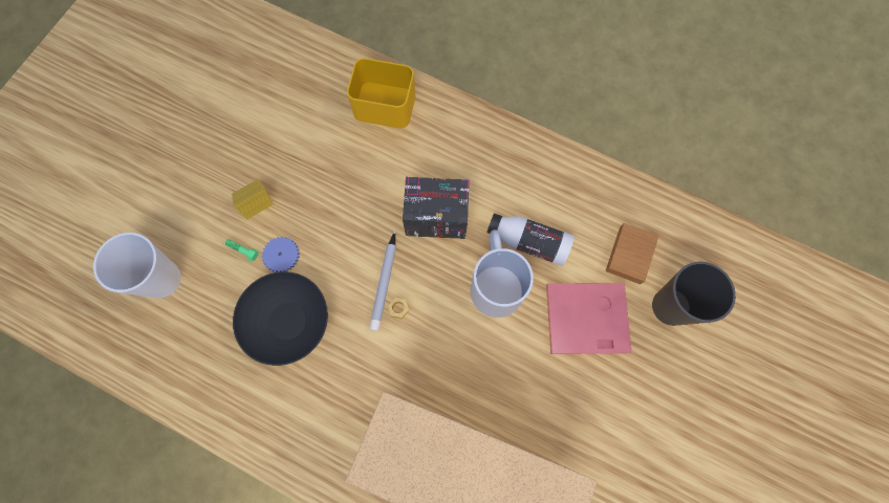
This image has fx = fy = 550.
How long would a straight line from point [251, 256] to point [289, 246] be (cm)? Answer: 5.4 centimetres
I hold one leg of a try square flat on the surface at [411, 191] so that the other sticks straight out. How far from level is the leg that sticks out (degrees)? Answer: 90 degrees
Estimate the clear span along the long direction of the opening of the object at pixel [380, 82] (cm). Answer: 8.4 centimetres
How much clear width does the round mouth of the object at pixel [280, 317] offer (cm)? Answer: 12.2 centimetres
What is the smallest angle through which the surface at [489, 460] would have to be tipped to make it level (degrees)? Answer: 0 degrees
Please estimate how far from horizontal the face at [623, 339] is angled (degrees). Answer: 0 degrees
